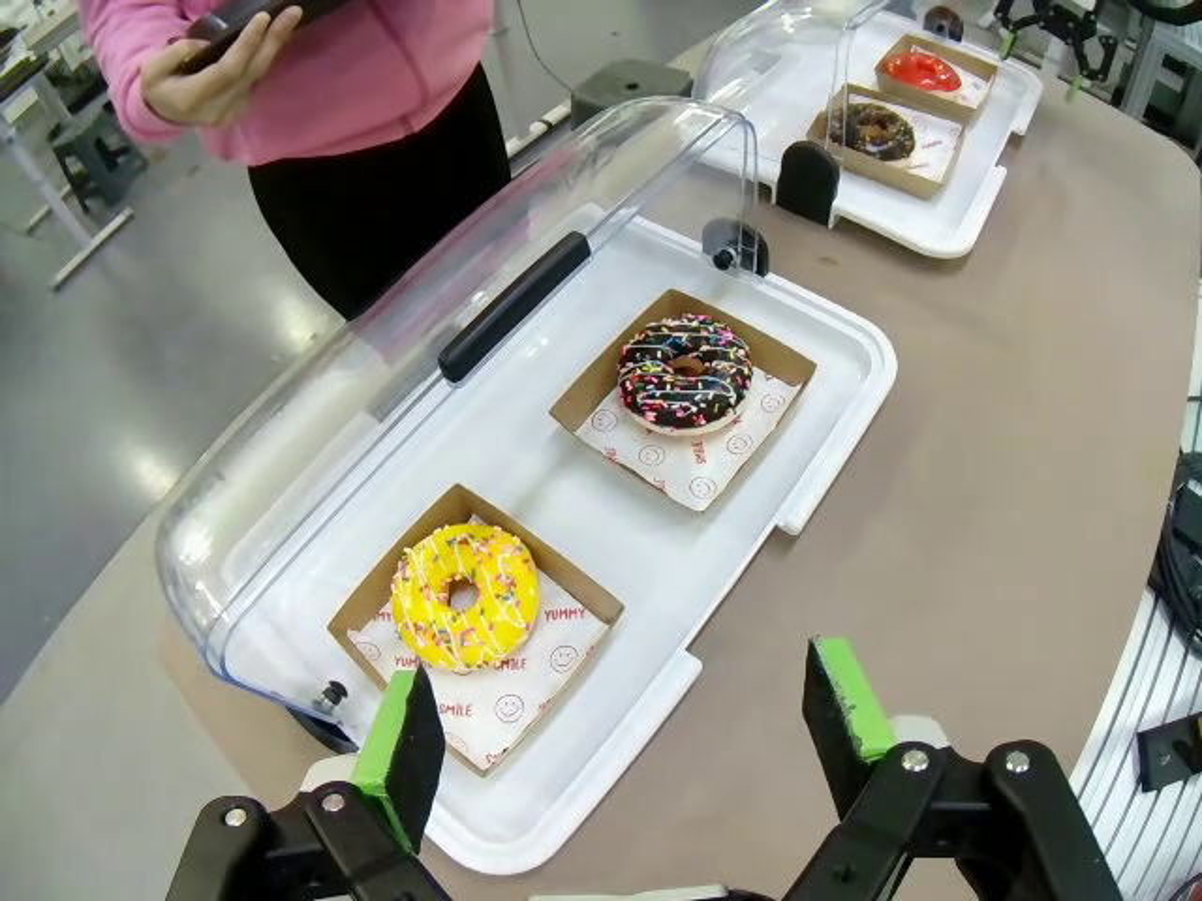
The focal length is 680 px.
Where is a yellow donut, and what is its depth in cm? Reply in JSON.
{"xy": [470, 639], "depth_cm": 38.8}
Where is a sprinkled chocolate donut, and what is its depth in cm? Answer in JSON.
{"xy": [686, 366], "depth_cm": 45.6}
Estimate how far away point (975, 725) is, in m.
0.358
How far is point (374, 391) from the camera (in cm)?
28.0
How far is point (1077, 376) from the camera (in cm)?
46.6
